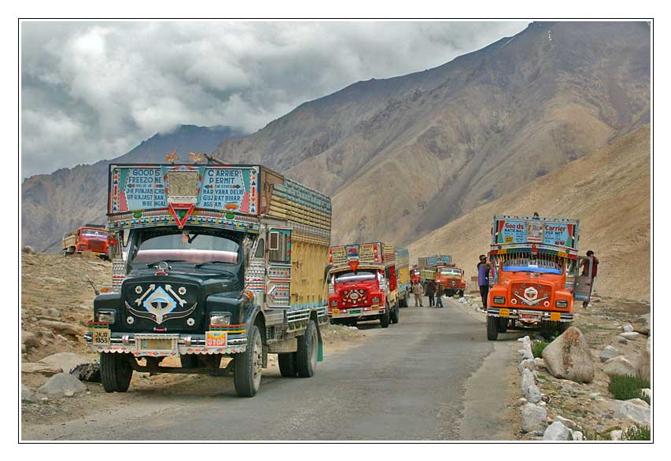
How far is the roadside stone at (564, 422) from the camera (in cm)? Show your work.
Edge pixels: (554, 417), (577, 428)
True size ≈ 31.2 cm
Size in the image = √((577 - 554)² + (428 - 417)²) = 25 px
Focal length ≈ 850 px
Distance from the camera = focal length × true size / size in the image = 850 × 31.2 / 25 = 1060.8 cm
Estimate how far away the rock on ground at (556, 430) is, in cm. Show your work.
Edge pixels: (543, 433), (569, 433)
True size ≈ 28.3 cm
Size in the image = 569 - 543 = 26 px
Distance from the camera = focal length × true size / size in the image = 850 × 28.3 / 26 = 925.2 cm
